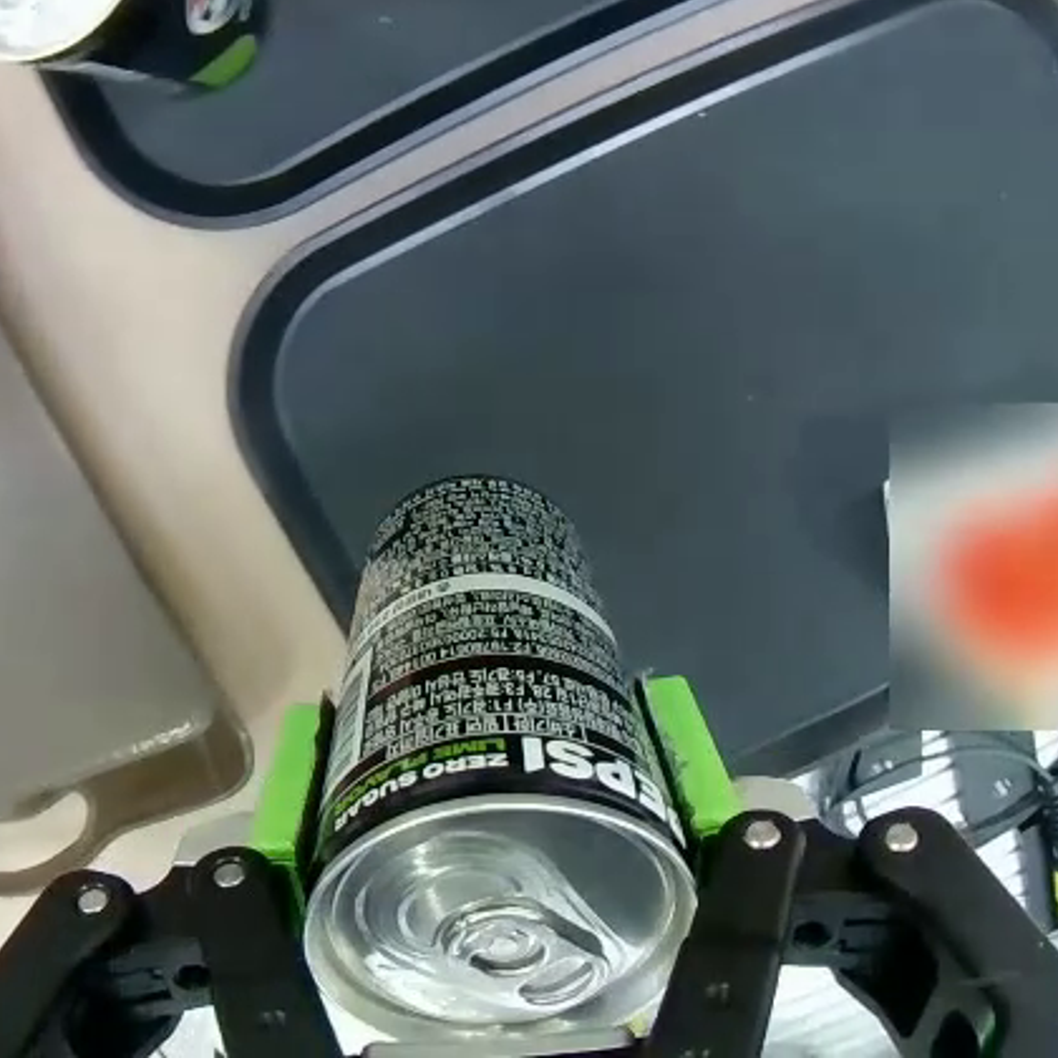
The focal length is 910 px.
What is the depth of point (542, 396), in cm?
30.9
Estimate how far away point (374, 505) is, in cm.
32.4
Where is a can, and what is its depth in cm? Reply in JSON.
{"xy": [502, 887], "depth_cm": 10.2}
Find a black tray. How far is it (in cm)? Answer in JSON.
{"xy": [671, 313], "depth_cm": 29.7}
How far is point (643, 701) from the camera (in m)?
0.133
